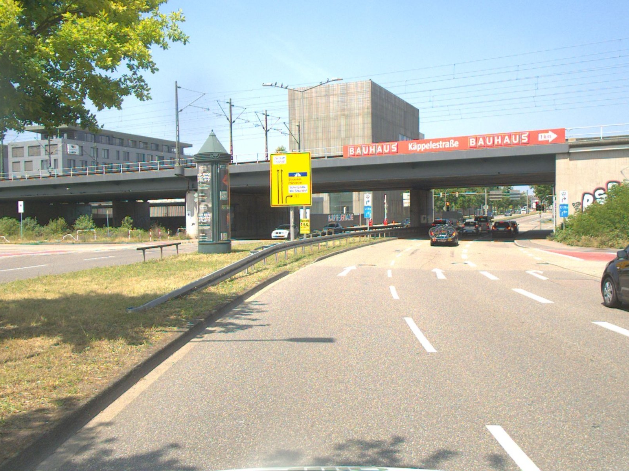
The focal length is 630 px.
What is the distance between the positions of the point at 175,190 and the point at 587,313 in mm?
59140

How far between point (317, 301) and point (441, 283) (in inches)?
225

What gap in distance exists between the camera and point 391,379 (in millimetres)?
6517

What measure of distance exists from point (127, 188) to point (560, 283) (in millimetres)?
60118

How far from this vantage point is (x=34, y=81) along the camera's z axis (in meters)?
7.24

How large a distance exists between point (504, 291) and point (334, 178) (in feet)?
140

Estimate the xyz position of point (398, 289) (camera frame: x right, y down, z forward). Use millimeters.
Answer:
(2087, 1277, 15915)

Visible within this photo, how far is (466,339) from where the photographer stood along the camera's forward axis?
8935 mm

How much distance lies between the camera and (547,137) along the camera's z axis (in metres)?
46.9

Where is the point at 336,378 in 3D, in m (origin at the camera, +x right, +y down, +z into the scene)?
(0.22, 1.37, 6.39)

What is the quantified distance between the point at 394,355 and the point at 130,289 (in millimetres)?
7774

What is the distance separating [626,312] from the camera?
1192 centimetres

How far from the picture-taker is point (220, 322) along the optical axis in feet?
33.2

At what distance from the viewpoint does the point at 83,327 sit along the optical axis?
862 cm

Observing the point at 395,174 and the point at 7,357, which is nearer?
the point at 7,357

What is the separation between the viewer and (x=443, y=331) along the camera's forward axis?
31.1 feet

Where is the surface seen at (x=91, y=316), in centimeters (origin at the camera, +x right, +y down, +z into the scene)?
(-345, 119, 979)

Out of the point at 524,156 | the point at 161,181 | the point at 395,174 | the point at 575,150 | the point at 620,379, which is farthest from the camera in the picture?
the point at 161,181

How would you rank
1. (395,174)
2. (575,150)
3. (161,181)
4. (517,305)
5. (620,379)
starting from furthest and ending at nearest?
(161,181), (395,174), (575,150), (517,305), (620,379)

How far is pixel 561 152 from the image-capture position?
46594mm

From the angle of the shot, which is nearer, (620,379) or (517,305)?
(620,379)

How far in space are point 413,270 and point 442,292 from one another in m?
7.14
